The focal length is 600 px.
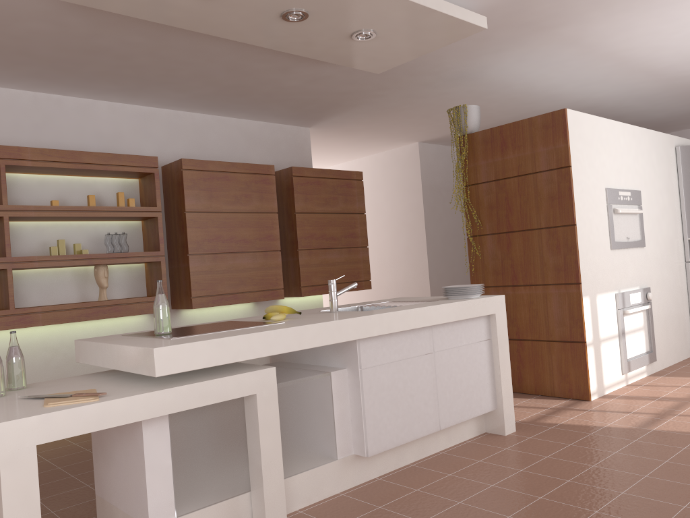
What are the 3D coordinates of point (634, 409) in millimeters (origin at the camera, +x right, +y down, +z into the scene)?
(1825, 946, 3769)

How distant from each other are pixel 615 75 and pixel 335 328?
3.94 metres

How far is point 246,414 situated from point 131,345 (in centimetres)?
54

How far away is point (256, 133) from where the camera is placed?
18.7 feet

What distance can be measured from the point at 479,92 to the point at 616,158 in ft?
4.47

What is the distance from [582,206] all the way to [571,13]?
1.26 metres

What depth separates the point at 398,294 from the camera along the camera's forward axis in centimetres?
764

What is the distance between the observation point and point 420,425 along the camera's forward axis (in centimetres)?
299

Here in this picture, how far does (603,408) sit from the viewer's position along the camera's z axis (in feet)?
12.6

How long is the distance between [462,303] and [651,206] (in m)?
2.67

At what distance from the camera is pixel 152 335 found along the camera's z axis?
2515 mm

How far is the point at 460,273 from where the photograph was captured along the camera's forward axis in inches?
302

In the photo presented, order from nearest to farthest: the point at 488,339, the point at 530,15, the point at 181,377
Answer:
the point at 181,377 → the point at 488,339 → the point at 530,15

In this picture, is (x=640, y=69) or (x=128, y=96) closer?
(x=128, y=96)

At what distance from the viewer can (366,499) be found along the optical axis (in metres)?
2.64

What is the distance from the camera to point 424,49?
3761mm

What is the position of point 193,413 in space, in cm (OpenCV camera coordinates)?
(-58, 59, 228)

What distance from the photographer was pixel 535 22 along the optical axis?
12.5 ft

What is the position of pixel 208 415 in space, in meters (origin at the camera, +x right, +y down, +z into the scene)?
(-0.53, 0.61, 2.32)

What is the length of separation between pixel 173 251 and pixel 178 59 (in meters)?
1.62

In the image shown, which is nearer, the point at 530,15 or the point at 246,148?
the point at 530,15

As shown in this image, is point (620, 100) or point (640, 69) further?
point (620, 100)

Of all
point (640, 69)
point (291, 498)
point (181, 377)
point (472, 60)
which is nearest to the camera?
point (181, 377)
